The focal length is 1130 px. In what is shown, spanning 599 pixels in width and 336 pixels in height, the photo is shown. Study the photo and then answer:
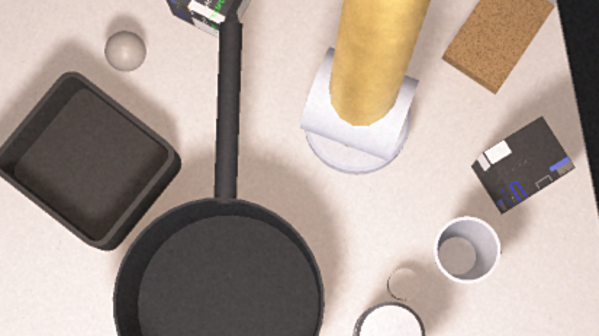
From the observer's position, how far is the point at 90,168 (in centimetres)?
120.9

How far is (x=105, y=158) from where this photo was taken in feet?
3.971

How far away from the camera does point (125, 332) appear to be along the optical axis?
109.9cm

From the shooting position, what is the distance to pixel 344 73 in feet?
3.201

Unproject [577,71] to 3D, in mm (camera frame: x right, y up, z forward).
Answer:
(488, 169, 1971)

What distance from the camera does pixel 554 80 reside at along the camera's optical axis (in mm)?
1217

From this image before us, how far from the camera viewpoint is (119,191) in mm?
1205

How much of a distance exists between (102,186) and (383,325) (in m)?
0.345

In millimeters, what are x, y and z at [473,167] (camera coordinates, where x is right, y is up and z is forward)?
(184, 1, 1193)

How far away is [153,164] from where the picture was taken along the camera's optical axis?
1.209m

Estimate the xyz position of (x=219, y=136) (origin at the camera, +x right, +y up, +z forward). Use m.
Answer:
(-0.076, 0.029, 1.089)

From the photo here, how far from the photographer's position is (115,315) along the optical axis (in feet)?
3.526

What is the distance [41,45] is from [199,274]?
29.8 centimetres

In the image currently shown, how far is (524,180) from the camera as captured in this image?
1.104m
